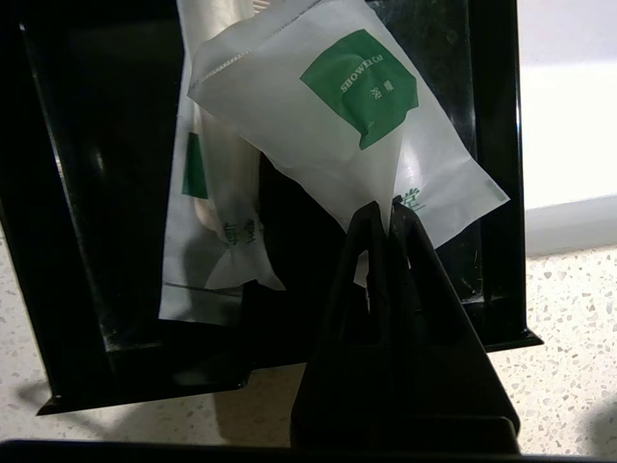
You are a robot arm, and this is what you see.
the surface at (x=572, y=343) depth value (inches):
8.3
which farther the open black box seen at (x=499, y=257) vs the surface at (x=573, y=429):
surface at (x=573, y=429)
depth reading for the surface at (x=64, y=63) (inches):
7.6
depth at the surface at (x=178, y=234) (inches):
8.2
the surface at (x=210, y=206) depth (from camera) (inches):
7.7
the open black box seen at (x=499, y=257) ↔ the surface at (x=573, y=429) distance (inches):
4.7
